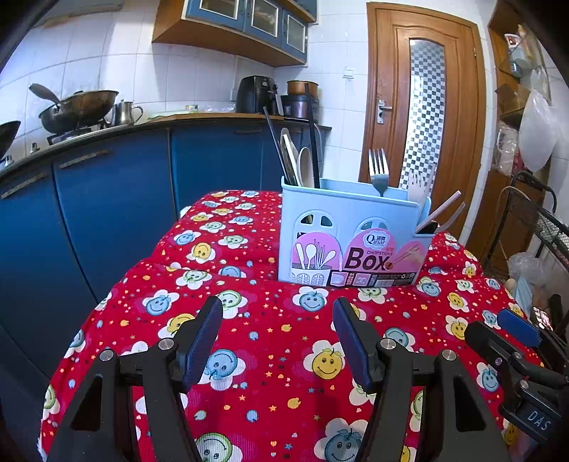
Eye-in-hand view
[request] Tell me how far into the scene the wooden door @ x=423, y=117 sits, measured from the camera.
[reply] 41.4 in.
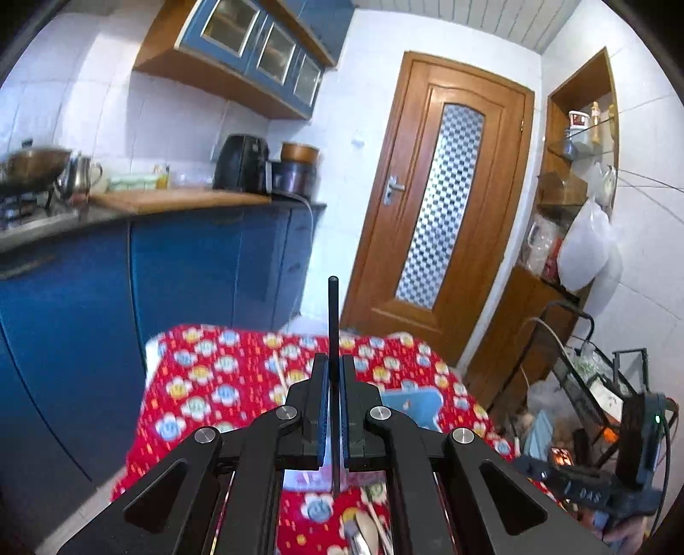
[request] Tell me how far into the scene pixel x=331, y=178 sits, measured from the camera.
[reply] 60.0 in.
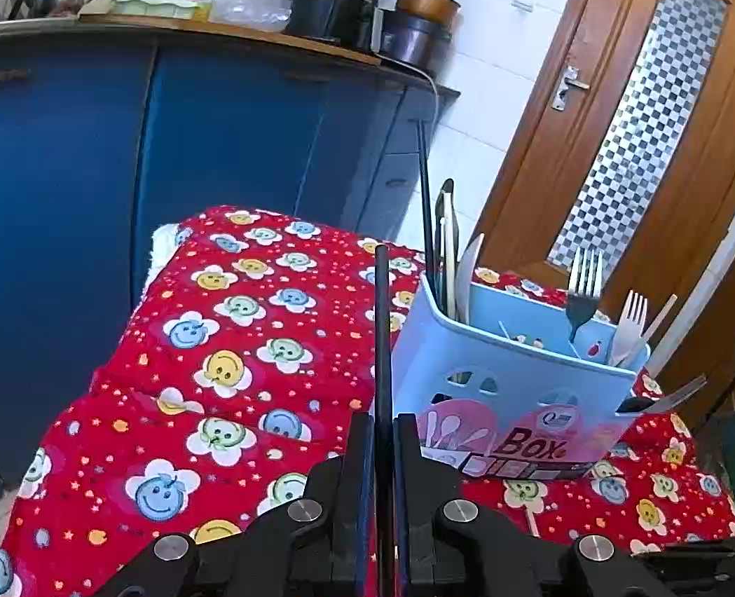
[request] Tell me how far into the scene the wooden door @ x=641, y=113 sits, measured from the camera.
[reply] 47.2 in.
